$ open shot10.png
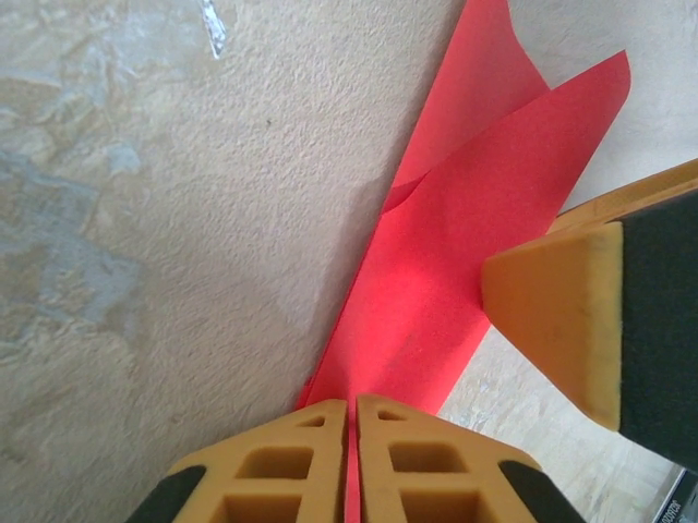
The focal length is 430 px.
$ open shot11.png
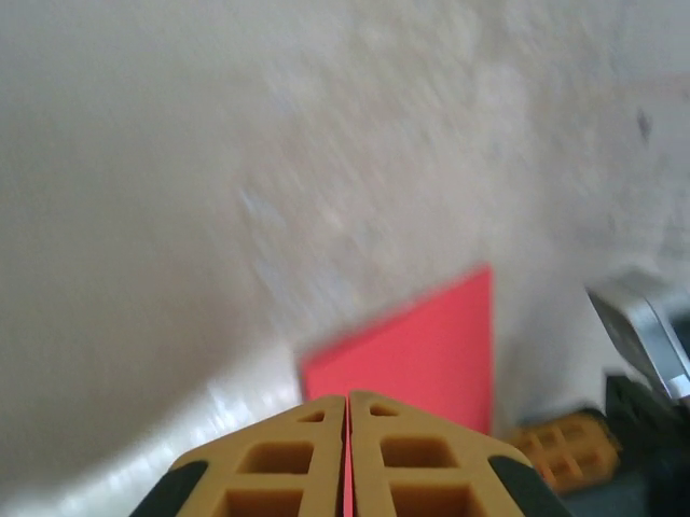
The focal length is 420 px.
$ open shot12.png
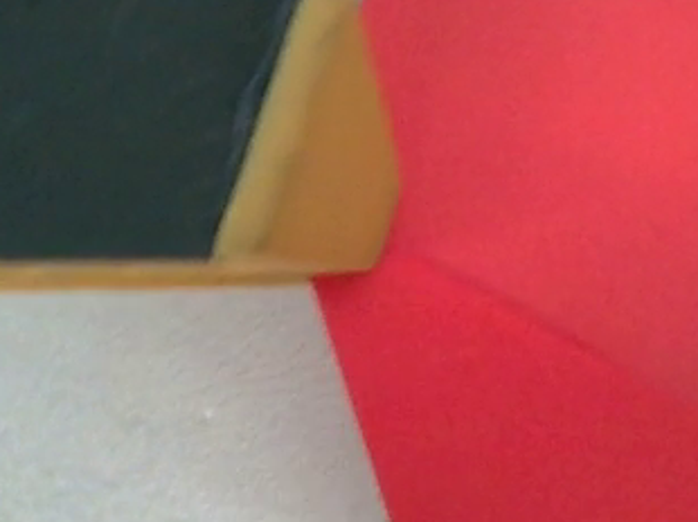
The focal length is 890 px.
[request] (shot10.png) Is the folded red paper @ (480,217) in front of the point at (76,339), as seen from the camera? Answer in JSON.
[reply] {"value": false}
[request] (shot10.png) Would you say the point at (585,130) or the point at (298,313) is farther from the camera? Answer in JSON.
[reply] {"value": "point at (585,130)"}
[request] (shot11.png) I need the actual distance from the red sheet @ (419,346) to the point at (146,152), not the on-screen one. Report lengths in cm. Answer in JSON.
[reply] {"value_cm": 10.9}
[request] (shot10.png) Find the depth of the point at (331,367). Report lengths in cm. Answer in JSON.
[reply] {"value_cm": 8.9}
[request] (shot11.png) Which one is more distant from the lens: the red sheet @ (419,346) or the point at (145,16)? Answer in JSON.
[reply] {"value": "red sheet @ (419,346)"}
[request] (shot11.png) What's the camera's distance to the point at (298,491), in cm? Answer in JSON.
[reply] {"value_cm": 5.8}
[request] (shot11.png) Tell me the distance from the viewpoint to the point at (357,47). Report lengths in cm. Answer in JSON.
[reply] {"value_cm": 11.0}
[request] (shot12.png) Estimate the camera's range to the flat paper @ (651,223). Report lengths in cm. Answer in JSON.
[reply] {"value_cm": 14.9}
